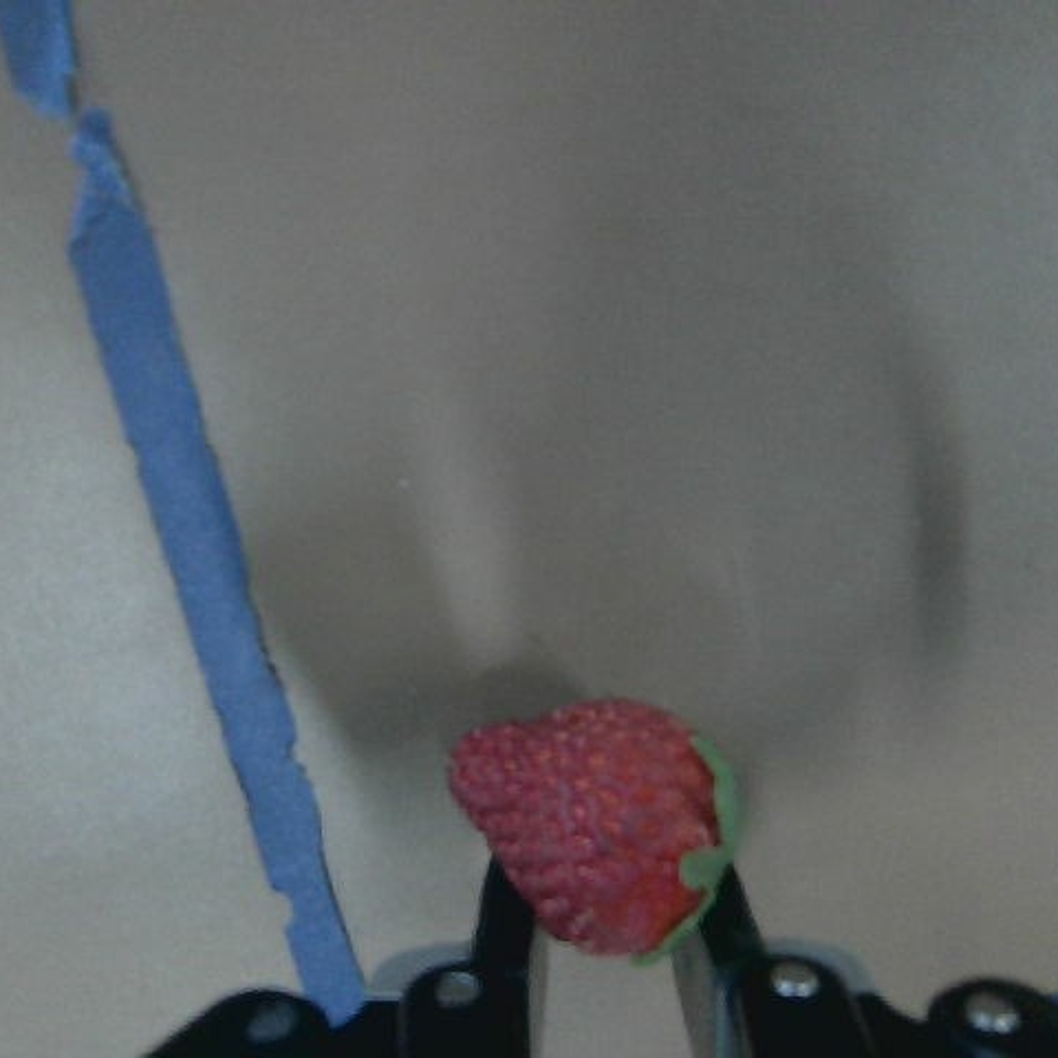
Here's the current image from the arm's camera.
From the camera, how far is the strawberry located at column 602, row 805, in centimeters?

Its depth is about 12.7cm.

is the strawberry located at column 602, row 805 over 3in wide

no

